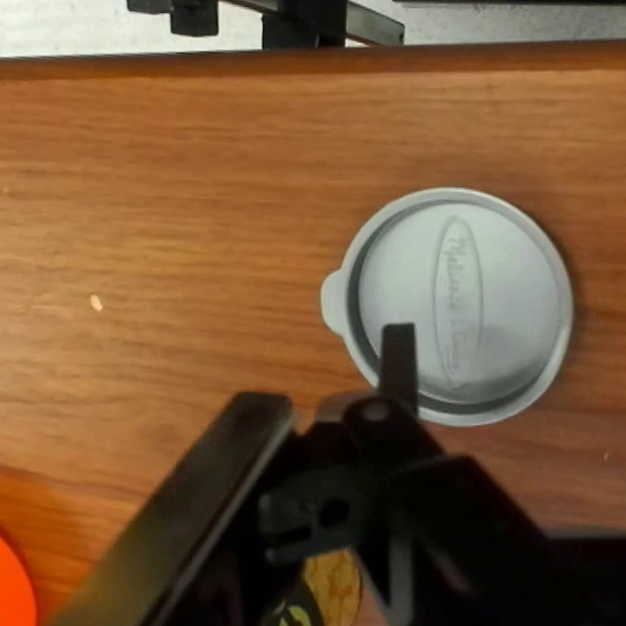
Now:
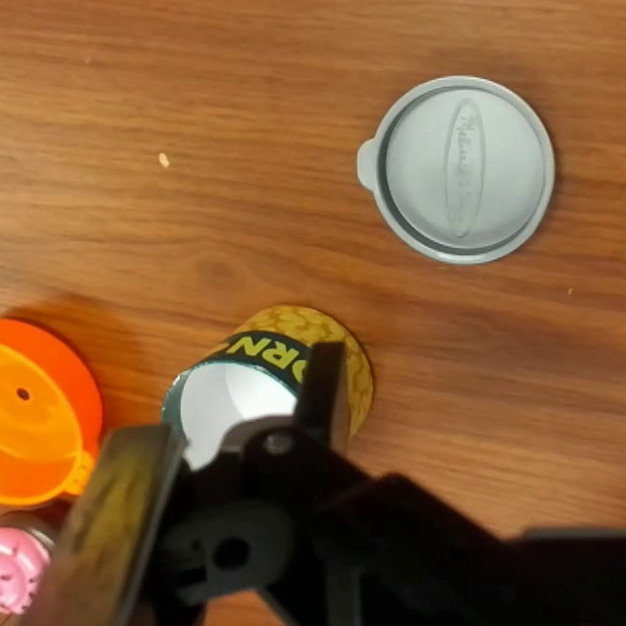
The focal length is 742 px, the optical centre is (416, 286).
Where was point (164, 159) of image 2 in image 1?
[96, 302]
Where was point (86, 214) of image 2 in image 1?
[10, 370]
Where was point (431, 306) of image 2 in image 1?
hidden
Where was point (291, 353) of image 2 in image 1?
hidden
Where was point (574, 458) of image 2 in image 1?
out of view
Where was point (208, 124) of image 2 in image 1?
[145, 259]
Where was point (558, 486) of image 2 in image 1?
out of view
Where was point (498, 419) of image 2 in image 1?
hidden
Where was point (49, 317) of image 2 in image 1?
out of view
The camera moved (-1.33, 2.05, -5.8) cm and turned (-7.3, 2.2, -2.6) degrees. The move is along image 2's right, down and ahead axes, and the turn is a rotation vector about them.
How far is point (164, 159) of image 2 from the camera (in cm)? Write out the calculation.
Match in image 1: (96, 302)
Lens distortion: small
Corrected for the turn = (96, 302) rotated by (7.3, -2.2, 2.6) degrees = (61, 191)
Parallax in x = 61 - 164 = -103 px
Pixels from centre = 61 - 416 = -355 px
Depth = (focal length · move right - pixels from centre · move ahead) / parallax = (742 · (-1.33) - (-355) · (-5.8)) / (-103) = (-986.86 - 2059) / (-103) = -3045.86 / (-103) = 29.6 cm
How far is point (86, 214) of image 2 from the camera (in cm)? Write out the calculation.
Match in image 1: (10, 370)
Lens distortion: small
Corrected for the turn = (10, 370) rotated by (7.3, -2.2, 2.6) degrees = (-27, 256)
Parallax in x = -27 - 86 = -113 px
Pixels from centre = -27 - 416 = -443 px
Depth = (focal length · move right - pixels from centre · move ahead) / parallax = (742 · (-1.33) - (-443) · (-5.8)) / (-113) = (-986.86 - 2569.4) / (-113) = -3556.26 / (-113) = 31.5 cm
